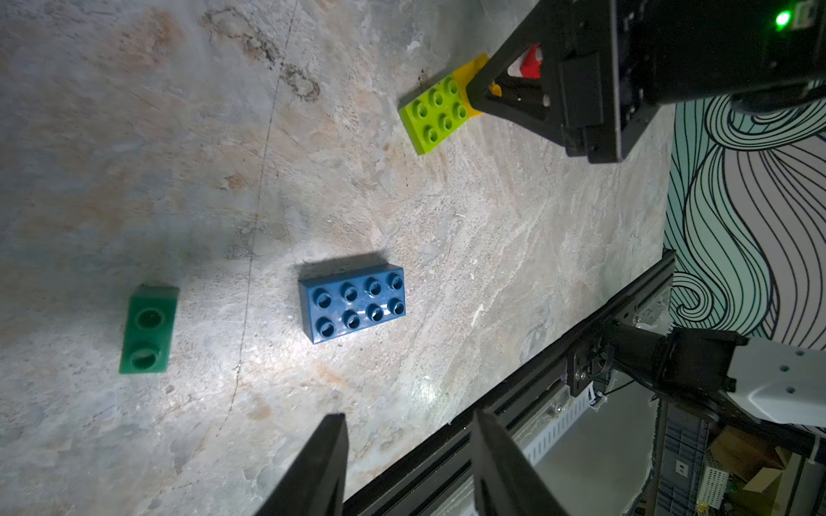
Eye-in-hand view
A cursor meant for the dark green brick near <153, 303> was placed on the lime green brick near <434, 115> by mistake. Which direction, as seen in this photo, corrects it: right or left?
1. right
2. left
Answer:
2.
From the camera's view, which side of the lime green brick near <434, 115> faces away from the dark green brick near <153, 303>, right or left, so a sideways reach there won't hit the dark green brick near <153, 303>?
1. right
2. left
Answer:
1.
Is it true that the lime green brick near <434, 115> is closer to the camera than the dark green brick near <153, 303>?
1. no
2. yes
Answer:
1.
